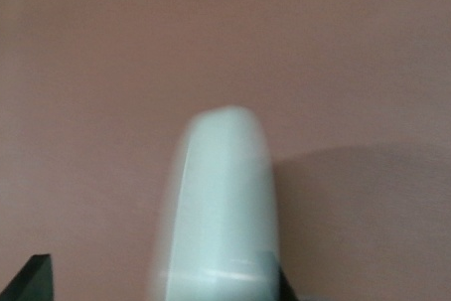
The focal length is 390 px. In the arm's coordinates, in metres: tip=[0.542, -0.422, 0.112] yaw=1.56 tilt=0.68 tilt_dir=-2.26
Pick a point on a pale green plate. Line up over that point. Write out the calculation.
Pale green plate: pixel (220, 214)
Spot straight below the gripper: (244, 255)
Gap right in the picture ≈ -0.016 m
Gap up in the picture ≈ 0.027 m
Picture right, in the arm's axes = (cos(yaw), sin(yaw)) = (cos(1.56), sin(1.56)) = (0.011, 1.000)
Picture up, in the arm's axes = (-sin(yaw), cos(yaw)) = (-1.000, 0.011)
Move = gap right × picture right + gap up × picture up = -0.016 × (0.011, 1.000) + 0.027 × (-1.000, 0.011) = (-0.027, -0.016) m
Goal = tip + move = (0.542, -0.422) + (-0.027, -0.016) = (0.515, -0.438) m
Length of the move = √((-0.027)² + (-0.016)²) = 0.031 m
Lined up before moving (within 0.02 m)? 0.031 ≥ 0.02, so no
